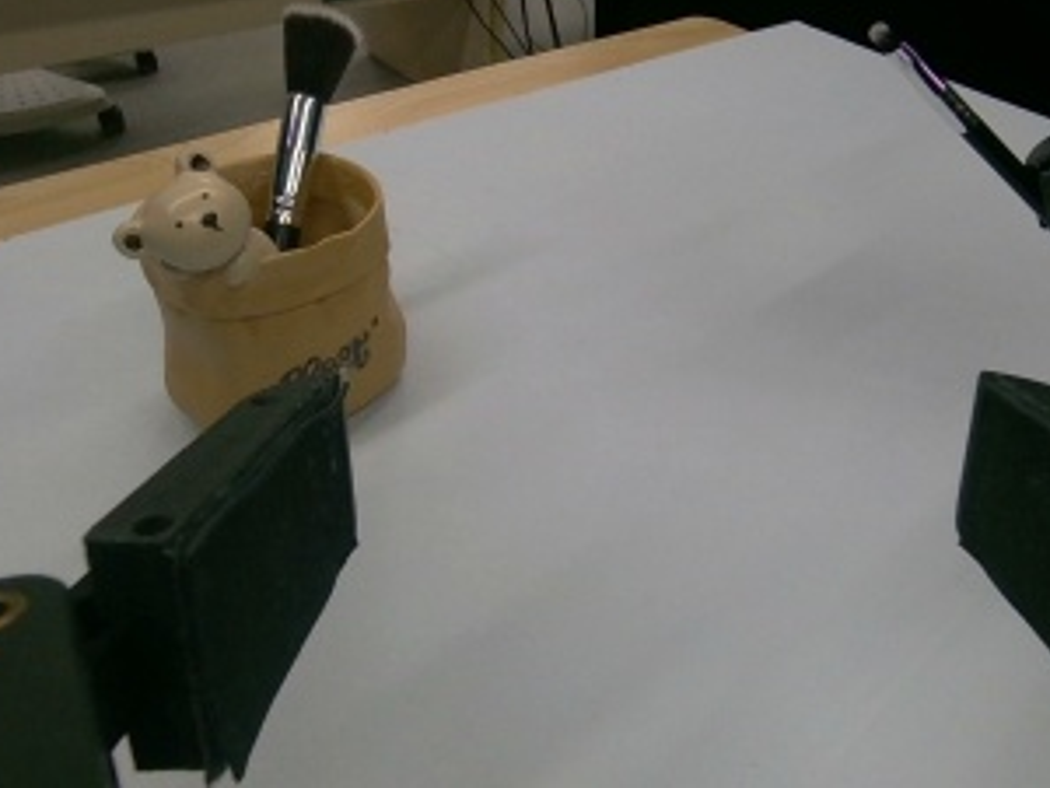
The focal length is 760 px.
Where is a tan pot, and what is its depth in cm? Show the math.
Pixel: (313, 316)
Edge pixels: (161, 314), (385, 275)
Apparent span = √((385 - 161)² + (314 - 275)²) = 227 px
Actual span ≈ 7.1 cm
Distance = focal length × actual span / apparent span = 760 × 7.1 / 227 = 23.8 cm
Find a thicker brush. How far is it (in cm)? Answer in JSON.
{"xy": [323, 36], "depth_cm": 26.2}
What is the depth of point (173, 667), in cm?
6.6
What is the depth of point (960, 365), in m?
0.327
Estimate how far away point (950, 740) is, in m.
0.208
